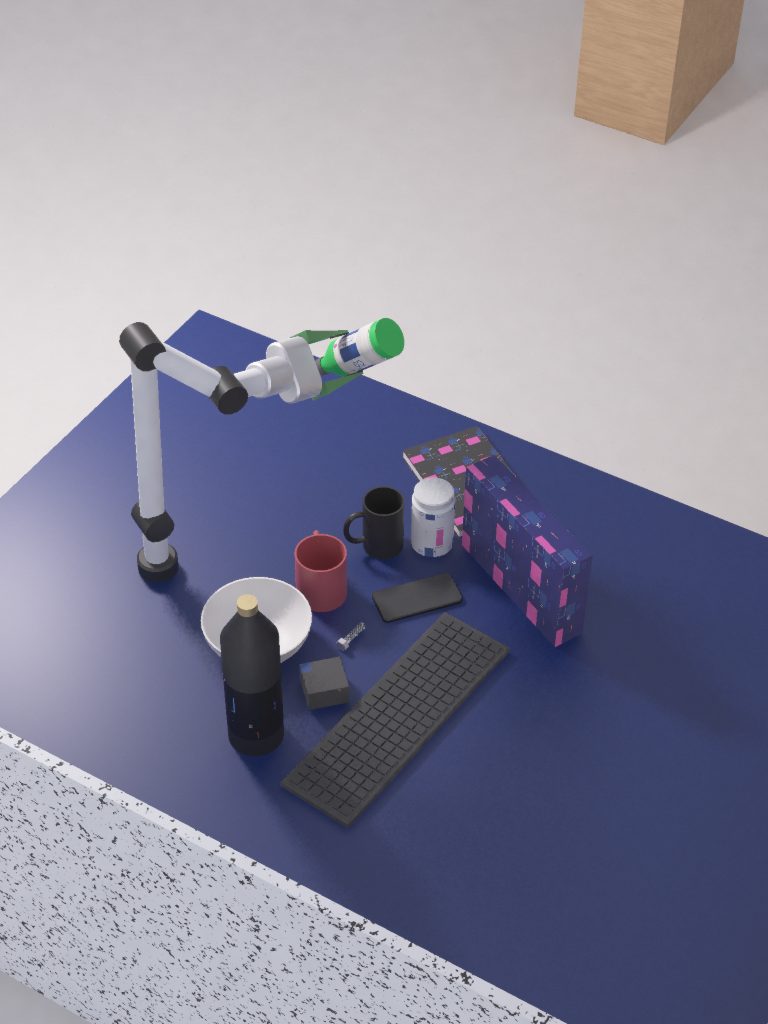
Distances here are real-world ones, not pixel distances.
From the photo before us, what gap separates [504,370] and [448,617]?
150.3cm

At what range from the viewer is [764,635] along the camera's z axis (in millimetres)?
3023

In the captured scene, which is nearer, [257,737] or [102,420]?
[257,737]

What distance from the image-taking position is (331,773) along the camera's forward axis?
2799mm

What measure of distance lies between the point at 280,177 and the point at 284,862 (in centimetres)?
268.3

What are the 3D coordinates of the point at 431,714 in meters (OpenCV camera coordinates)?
(0.075, 0.319, 2.881)

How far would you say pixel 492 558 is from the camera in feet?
10.091

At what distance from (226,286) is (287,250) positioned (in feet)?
0.696

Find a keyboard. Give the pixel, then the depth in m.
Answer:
[394,719], 2.874 m

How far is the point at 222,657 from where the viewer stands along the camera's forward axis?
2.713 metres

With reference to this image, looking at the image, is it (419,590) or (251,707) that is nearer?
(251,707)

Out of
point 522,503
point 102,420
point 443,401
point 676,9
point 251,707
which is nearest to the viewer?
point 251,707

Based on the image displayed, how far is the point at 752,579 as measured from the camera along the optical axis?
3.111 metres

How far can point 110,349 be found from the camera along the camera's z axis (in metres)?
4.465

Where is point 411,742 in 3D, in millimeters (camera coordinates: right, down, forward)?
(43, 359, 2845)

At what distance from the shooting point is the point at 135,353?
2.741 m

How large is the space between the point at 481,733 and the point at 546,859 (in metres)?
0.250

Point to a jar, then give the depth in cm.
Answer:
(433,517), 306.4 cm

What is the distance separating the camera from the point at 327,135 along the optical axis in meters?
5.115
